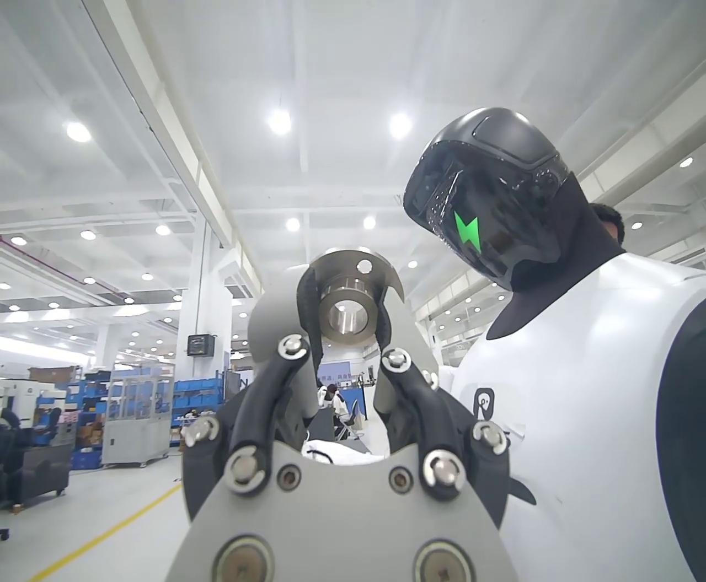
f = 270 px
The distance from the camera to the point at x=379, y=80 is 13 feet.
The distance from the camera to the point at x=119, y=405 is 16 feet.
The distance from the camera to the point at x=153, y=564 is 6 feet.
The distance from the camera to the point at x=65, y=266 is 21 feet.
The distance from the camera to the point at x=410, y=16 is 11 feet.
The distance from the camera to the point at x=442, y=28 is 11 feet.
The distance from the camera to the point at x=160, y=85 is 12 feet.
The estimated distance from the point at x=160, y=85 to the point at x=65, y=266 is 19 feet.
